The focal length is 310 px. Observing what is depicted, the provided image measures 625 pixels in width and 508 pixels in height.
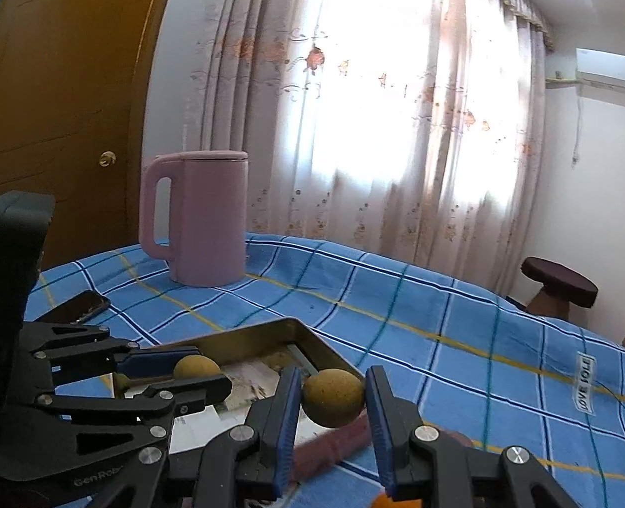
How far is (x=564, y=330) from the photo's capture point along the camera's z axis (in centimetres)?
31.8

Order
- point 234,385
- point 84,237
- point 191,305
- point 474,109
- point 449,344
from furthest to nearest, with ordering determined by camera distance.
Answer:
point 474,109
point 84,237
point 191,305
point 449,344
point 234,385

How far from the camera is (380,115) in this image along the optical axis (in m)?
1.236

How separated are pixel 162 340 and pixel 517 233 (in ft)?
8.034

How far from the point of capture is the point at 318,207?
1.248m

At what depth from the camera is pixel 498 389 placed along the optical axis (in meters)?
0.280

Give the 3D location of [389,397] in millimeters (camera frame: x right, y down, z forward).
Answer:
(25, 46, 89)

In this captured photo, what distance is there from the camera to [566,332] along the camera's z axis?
315 millimetres

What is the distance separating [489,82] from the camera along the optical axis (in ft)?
4.742

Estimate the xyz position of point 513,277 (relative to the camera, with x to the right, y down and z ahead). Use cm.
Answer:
(162.5, 14.0, 209.8)

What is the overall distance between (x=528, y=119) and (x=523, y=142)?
0.690 feet

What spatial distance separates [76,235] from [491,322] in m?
1.198

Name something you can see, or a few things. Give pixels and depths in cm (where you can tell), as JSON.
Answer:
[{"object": "dark phone", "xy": [77, 306], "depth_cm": 34.8}, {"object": "wooden door", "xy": [57, 100]}]

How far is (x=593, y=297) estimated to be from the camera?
51.09 inches

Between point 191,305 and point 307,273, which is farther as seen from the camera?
point 307,273

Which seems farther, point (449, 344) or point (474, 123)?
point (474, 123)

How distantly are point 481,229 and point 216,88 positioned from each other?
1.788 m

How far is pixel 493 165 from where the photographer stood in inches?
67.20
